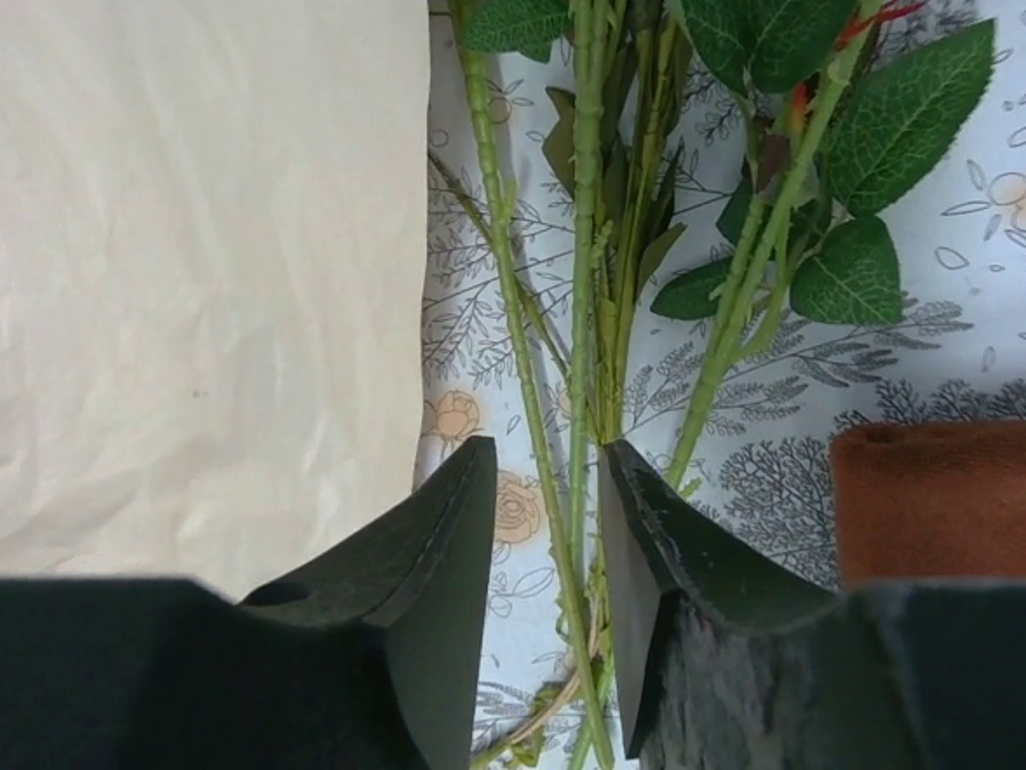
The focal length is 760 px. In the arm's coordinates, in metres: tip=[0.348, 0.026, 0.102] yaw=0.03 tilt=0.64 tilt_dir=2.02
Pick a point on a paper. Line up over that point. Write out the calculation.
Paper: at (115, 112)
Going straight down, the gripper lands at: (639, 331)
Offset right in the image ≈ -0.197 m
Offset up in the image ≈ 0.069 m
Image right, in the arm's axes = (cos(yaw), sin(yaw)) = (cos(0.03), sin(0.03)) = (1.000, 0.030)
Image up, in the arm's axes = (-sin(yaw), cos(yaw)) = (-0.030, 1.000)
Move = offset right × image right + offset up × image up = -0.197 × (1.000, 0.030) + 0.069 × (-0.030, 1.000) = (-0.199, 0.063) m
Target = tip + move = (0.348, 0.026) + (-0.199, 0.063) = (0.149, 0.089) m
Length of the move = √((-0.199)² + 0.063²) = 0.209 m
Lined up already (within 0.02 m)? 0.209 ≥ 0.02, so no
